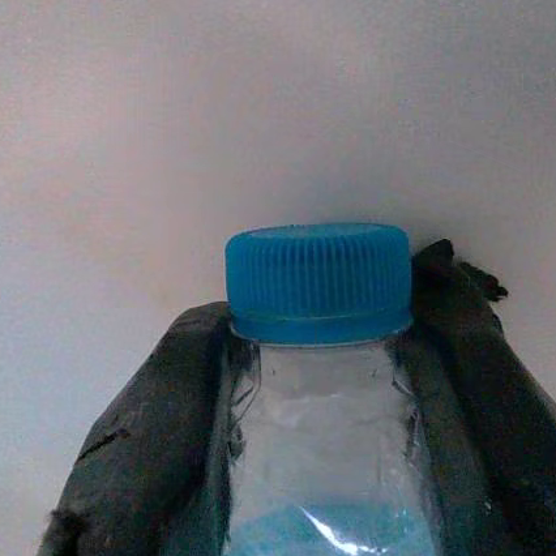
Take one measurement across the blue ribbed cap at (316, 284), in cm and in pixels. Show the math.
Real size ≈ 2.9 cm
Edges: (225, 288), (411, 281)
Size in the image = √((411 - 225)² + (288 - 281)²) = 186 px
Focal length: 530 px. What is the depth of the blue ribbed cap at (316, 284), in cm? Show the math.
Depth = focal length × real size / size in the image = 530 × 2.9 / 186 = 8.3 cm
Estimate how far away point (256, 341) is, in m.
0.08
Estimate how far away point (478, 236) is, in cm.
9.5
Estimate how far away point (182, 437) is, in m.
0.06
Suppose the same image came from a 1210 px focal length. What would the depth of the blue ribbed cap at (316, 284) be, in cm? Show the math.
Depth = focal length × real size / size in the image = 1210 × 2.9 / 186 = 18.9 cm
